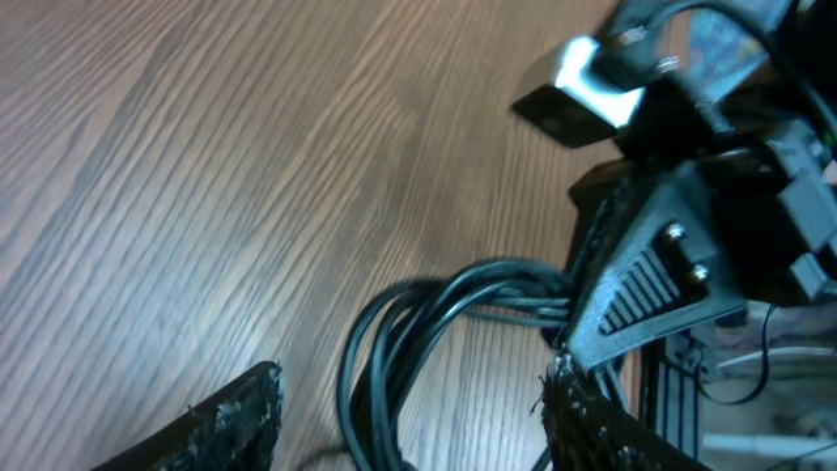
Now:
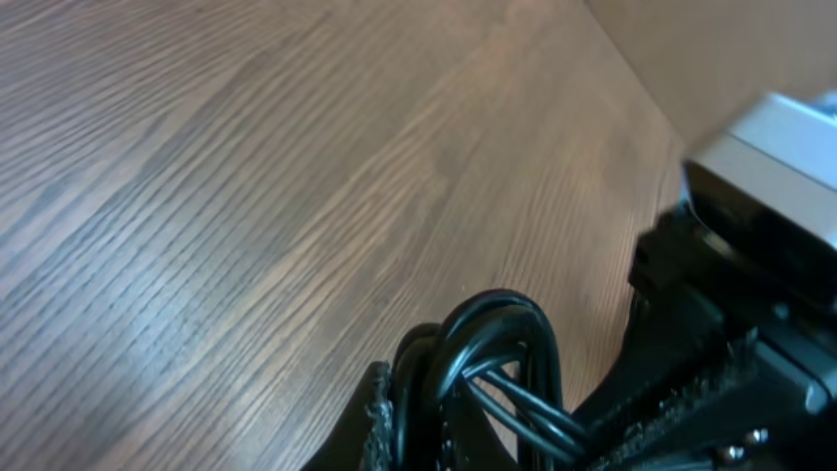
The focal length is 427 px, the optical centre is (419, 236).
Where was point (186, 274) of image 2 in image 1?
[150, 280]
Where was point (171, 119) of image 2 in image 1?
[93, 125]
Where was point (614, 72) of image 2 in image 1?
out of view
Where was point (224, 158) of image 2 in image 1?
[161, 152]
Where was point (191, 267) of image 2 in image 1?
[154, 272]
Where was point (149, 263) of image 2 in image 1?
[110, 278]
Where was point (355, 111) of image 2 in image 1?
[294, 65]
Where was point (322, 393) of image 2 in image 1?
[326, 364]
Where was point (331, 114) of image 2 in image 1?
[268, 75]
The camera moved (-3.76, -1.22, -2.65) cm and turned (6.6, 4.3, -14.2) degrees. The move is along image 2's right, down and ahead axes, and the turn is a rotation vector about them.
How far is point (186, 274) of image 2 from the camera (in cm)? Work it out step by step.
Same point in image 1: (150, 280)
Lens distortion: small
Corrected for the turn = (150, 280) rotated by (-6.6, -4.3, 14.2) degrees = (91, 257)
Parallax in x = 91 - 186 = -95 px
Pixels from centre = 91 - 419 = -328 px
Depth = (focal length * move right - pixels from centre * move ahead) / parallax = (427 * (-3.76) - (-328) * (-2.65)) / (-95) = (-1605.52 - 869.2) / (-95) = -2474.72 / (-95) = 26.0 cm
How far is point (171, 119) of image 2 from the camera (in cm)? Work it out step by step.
Same point in image 1: (93, 125)
Lens distortion: small
Corrected for the turn = (93, 125) rotated by (-6.6, -4.3, 14.2) degrees = (85, 89)
Parallax in x = 85 - 171 = -86 px
Pixels from centre = 85 - 419 = -334 px
Depth = (focal length * move right - pixels from centre * move ahead) / parallax = (427 * (-3.76) - (-334) * (-2.65)) / (-86) = (-1605.52 - 885.1) / (-86) = -2490.62 / (-86) = 29.0 cm
